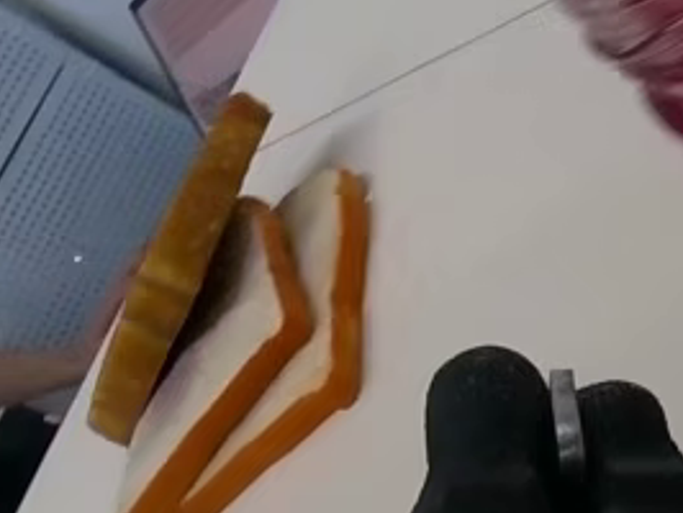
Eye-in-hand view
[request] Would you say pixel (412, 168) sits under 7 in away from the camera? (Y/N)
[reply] N.
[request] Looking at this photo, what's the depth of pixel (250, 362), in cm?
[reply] Roughly 32.1 cm from the viewpoint.
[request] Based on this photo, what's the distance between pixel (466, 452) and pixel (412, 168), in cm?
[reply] approx 28.4 cm
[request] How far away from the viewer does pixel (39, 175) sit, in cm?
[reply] Depth: 146.0 cm.
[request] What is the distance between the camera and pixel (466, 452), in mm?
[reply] Approximately 80 mm.
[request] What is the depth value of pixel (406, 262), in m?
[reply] Pixel (406, 262) sits about 0.323 m away.
